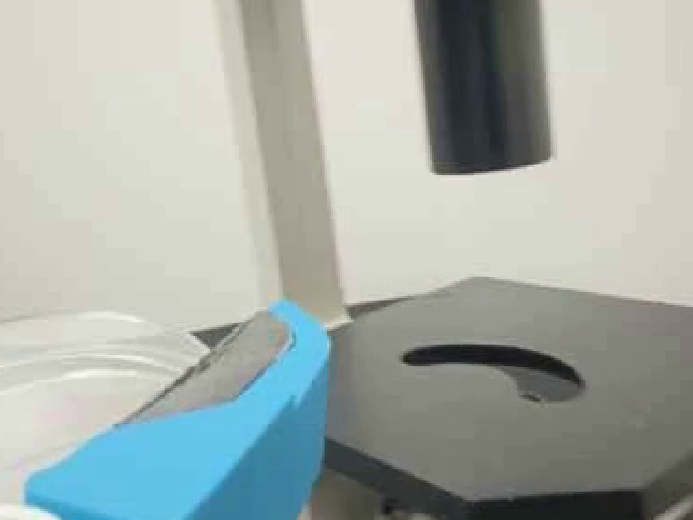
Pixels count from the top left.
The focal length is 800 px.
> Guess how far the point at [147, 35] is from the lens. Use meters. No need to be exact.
0.95 meters
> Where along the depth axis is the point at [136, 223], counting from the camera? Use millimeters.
1017 millimeters
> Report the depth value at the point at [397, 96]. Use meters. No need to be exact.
0.96 meters
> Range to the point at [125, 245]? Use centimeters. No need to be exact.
103 centimeters
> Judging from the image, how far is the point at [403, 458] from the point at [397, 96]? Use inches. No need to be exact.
29 inches
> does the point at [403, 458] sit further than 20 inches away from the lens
No
